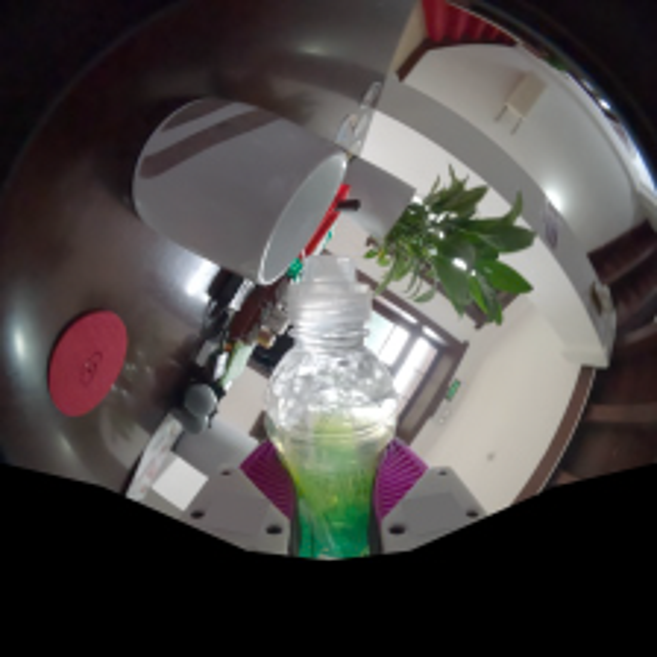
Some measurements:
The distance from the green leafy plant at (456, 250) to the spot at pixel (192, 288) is 0.46 m.
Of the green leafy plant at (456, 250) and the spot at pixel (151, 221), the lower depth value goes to the spot at pixel (151, 221).
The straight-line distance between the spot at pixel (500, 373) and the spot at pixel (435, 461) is 1.52 m.
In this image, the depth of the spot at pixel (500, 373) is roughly 2.88 m.
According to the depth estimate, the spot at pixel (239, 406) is 3.22 m from the camera.
